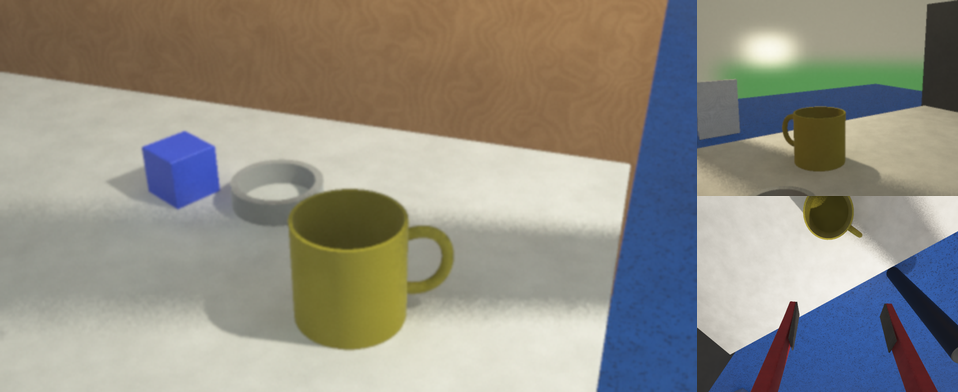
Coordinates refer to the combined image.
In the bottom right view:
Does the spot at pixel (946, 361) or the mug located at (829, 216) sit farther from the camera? spot at pixel (946, 361)
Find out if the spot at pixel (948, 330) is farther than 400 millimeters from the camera yes
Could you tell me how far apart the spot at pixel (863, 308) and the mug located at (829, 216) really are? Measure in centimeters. 104.1
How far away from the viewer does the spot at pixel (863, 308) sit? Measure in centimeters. 133.8
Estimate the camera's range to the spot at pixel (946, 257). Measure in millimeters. 1135
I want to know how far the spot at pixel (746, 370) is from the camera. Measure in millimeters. 1725
